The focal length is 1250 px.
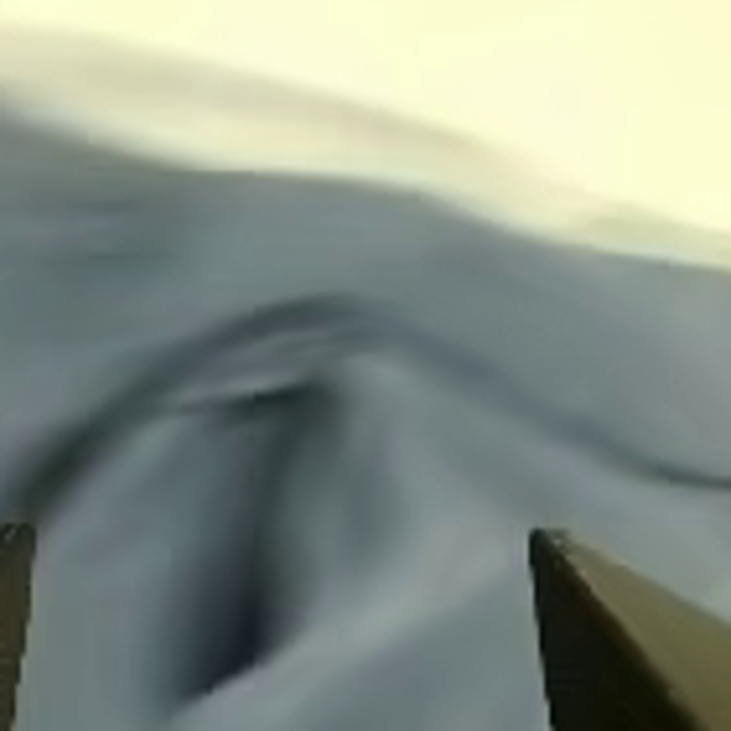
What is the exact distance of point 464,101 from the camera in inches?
10.77

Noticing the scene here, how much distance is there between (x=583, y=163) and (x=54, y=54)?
0.141 m

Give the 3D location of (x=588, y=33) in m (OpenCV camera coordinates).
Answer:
(0.051, -0.077, 0.292)

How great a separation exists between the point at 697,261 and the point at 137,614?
0.180 m

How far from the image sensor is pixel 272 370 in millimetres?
256

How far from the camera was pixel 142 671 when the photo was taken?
25.5 centimetres

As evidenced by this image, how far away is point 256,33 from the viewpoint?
0.235 meters

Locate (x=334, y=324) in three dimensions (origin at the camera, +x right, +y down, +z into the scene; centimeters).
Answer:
(-0.7, -0.9, 26.3)

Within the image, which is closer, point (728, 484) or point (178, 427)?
point (178, 427)

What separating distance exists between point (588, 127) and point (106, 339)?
0.438 feet

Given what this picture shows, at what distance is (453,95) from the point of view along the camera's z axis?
27.1 cm

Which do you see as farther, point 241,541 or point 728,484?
point 728,484

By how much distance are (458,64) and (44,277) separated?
104mm

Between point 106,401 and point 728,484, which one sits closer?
point 106,401

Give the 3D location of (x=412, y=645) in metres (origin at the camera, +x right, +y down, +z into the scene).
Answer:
(0.011, 0.068, 0.304)

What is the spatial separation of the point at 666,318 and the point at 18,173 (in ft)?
0.593

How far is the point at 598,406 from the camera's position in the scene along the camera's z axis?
32.0 cm

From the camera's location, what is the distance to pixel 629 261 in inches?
12.45

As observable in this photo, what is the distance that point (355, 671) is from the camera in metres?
0.295

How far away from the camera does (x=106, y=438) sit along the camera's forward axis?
23.6cm
